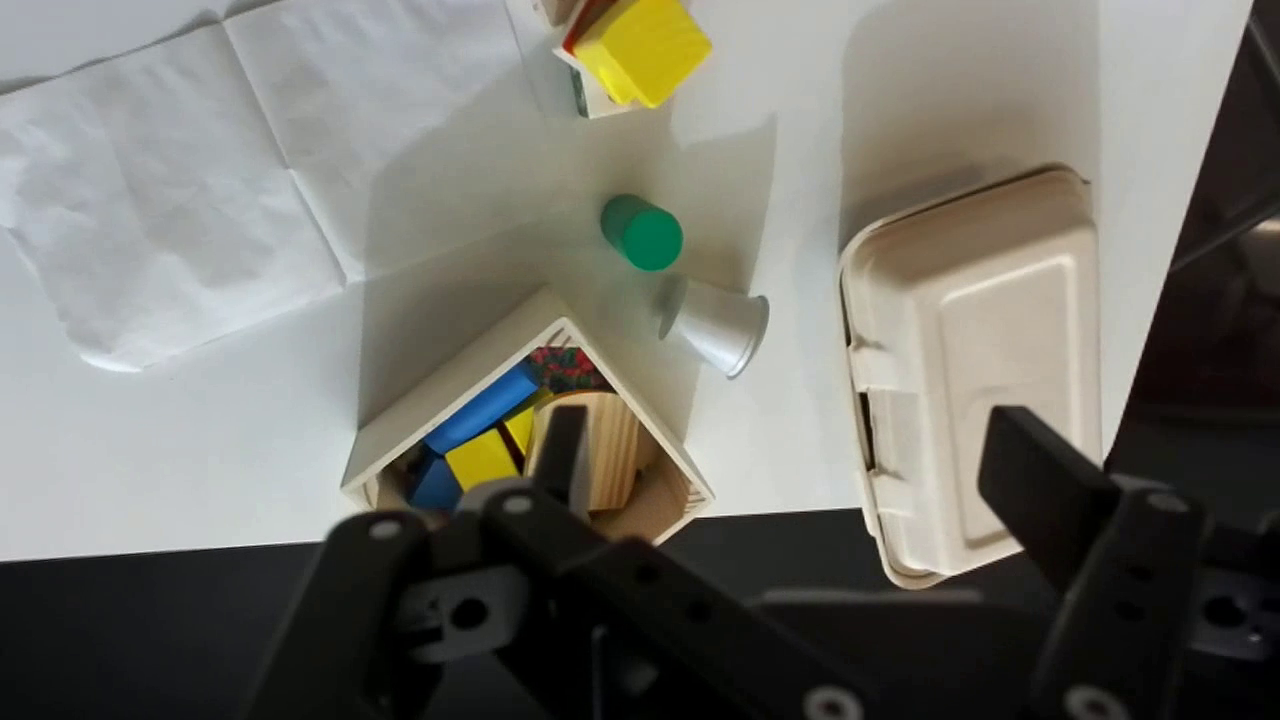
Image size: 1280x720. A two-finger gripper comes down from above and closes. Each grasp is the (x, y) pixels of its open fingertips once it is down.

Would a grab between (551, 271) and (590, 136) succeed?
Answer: No

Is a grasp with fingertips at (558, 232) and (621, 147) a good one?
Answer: No

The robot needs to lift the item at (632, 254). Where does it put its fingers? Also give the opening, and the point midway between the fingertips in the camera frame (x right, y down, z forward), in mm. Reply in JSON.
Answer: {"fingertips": [[605, 268], [668, 187]], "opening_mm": 50, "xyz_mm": [-4, -66, 359]}

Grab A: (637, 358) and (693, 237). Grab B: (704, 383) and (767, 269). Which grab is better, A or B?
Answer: B

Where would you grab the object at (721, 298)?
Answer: [[690, 366], [732, 271]]

